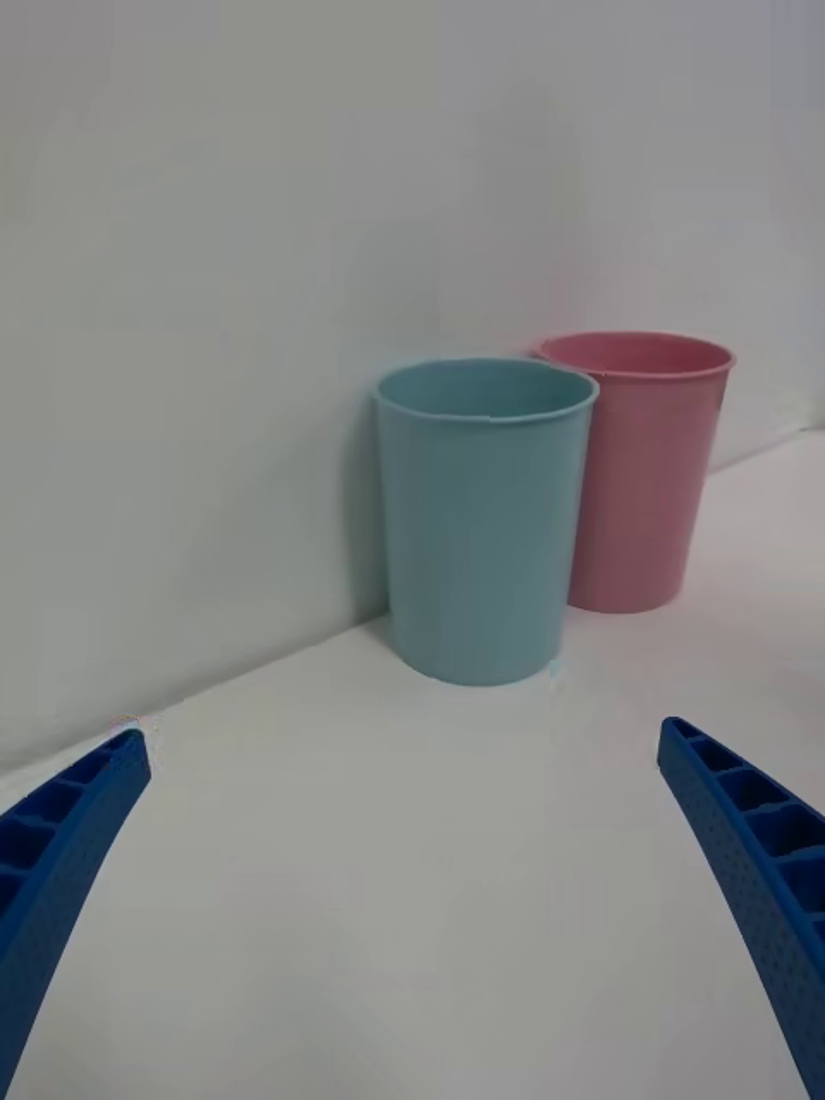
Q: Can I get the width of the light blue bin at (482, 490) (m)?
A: Around 0.142 meters, I'd say.
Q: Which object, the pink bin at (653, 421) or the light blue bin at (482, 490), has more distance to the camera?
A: The pink bin.
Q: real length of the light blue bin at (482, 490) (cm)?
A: It comes to about 26.7 centimeters.
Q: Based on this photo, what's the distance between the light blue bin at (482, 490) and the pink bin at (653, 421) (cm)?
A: Roughly 17.3 centimeters in a straight line.
